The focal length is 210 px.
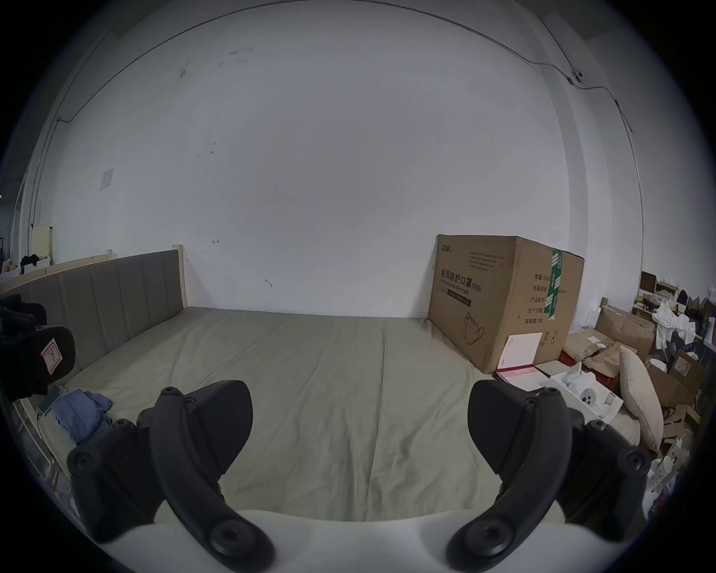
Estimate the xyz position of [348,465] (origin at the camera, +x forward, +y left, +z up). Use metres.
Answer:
(0.315, 0.019, -0.346)

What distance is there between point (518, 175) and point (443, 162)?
0.619m

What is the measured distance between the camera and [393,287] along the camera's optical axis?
117.4cm

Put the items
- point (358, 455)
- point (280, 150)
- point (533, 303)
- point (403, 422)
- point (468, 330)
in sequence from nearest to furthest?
point (358, 455)
point (403, 422)
point (533, 303)
point (468, 330)
point (280, 150)

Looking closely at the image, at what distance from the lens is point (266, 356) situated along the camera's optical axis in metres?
0.676

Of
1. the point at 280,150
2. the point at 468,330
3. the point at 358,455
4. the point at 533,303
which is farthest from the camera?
the point at 280,150

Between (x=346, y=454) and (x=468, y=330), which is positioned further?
(x=468, y=330)

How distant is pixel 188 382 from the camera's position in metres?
0.451

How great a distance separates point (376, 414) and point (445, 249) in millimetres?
886

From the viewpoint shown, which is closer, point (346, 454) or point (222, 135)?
point (346, 454)

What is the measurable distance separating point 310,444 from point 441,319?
35.12 inches

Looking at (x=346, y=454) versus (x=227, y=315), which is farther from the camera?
(x=227, y=315)

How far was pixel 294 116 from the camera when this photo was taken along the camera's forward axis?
2.951 feet

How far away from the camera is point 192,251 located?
3.296ft

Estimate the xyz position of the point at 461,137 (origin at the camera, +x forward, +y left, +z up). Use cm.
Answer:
(98.5, -63.3, 91.2)

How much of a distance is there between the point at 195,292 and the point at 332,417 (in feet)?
3.798

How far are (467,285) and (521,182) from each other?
1.006 metres

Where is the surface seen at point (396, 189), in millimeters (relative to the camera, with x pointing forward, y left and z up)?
(1052, -206, 525)

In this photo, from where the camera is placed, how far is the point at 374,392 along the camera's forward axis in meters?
0.556

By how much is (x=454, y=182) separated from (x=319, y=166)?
76.5 centimetres

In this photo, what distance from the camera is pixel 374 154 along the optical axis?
0.997 meters

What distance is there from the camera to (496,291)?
64.6 centimetres

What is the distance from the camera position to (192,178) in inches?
35.64
